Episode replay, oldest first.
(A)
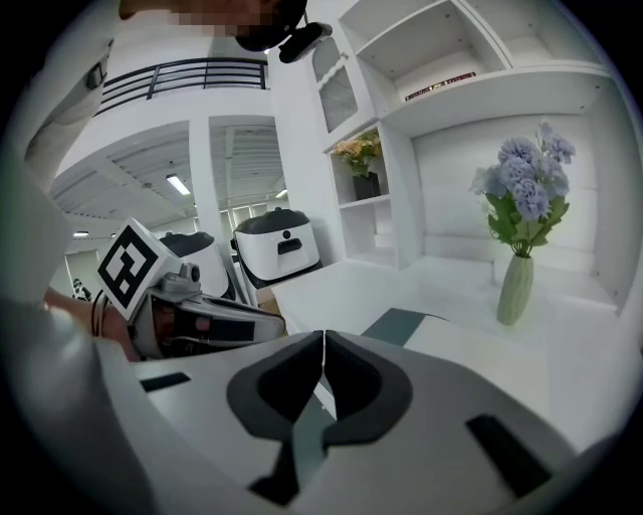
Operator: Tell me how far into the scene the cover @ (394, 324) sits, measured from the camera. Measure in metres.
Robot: The scene depth at the cover @ (394, 324) is 0.268 m.
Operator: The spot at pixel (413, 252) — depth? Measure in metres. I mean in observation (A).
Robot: From where the picture was taken, the spot at pixel (413, 252) is about 0.541 m away.
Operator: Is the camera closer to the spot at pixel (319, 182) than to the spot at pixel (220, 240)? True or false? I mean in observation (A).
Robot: true
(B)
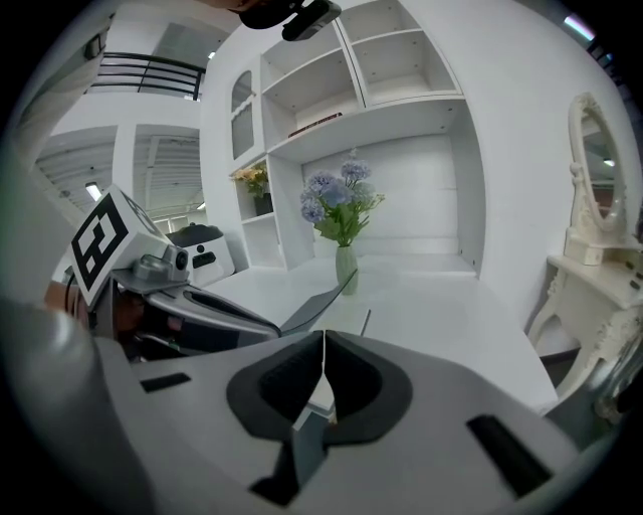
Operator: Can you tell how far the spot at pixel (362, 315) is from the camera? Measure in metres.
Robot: The range from the camera to the spot at pixel (362, 315) is 0.304 m.
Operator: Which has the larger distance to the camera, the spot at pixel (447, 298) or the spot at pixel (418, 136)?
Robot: Out of the spot at pixel (447, 298) and the spot at pixel (418, 136), the one further from the camera is the spot at pixel (418, 136).
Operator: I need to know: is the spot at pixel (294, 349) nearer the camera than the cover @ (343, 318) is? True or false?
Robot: true
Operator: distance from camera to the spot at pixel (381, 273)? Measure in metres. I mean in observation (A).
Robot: The spot at pixel (381, 273) has a depth from the camera of 0.514 m.
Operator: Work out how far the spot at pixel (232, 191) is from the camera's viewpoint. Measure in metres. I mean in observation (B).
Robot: Measured from the camera, the spot at pixel (232, 191) is 1.090 m away.
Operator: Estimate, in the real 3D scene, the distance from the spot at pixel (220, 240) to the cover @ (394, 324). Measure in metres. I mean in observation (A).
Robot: A string stretched from the spot at pixel (220, 240) to the cover @ (394, 324) would measure 1.632 m.
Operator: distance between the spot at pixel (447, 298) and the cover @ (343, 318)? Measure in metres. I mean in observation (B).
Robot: The spot at pixel (447, 298) and the cover @ (343, 318) are 0.252 m apart.
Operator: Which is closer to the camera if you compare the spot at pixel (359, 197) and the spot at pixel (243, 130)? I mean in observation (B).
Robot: Of the spot at pixel (359, 197) and the spot at pixel (243, 130), the one in front from the camera's view is the spot at pixel (359, 197).
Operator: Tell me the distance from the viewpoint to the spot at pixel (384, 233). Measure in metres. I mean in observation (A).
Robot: The spot at pixel (384, 233) appears at a camera distance of 0.770 m.
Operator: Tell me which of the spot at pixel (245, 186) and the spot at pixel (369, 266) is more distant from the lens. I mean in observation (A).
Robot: Of the spot at pixel (245, 186) and the spot at pixel (369, 266), the one sitting further away is the spot at pixel (245, 186).
